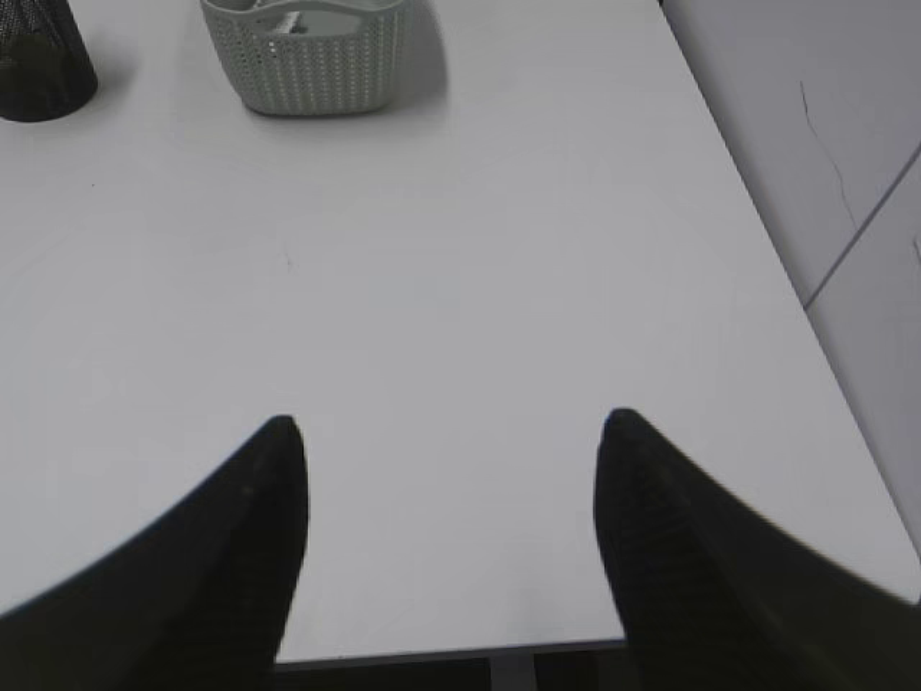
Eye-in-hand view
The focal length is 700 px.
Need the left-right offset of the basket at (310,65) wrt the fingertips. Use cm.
9.2 to the left
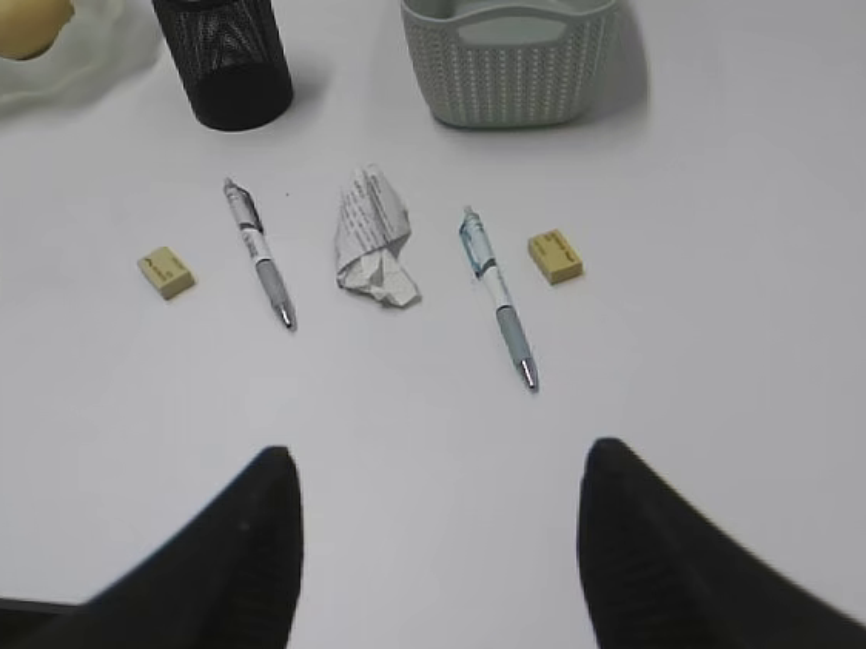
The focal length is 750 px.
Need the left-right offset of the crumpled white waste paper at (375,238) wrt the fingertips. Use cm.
3.3 to the left
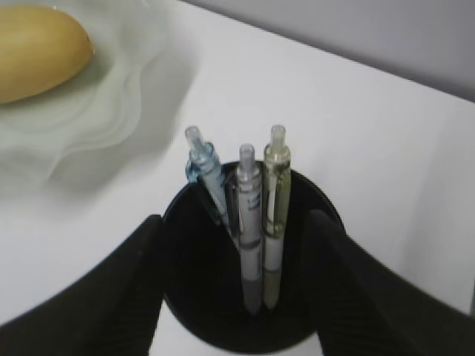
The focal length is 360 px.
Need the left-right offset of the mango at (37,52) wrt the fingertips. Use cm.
13.1 to the left
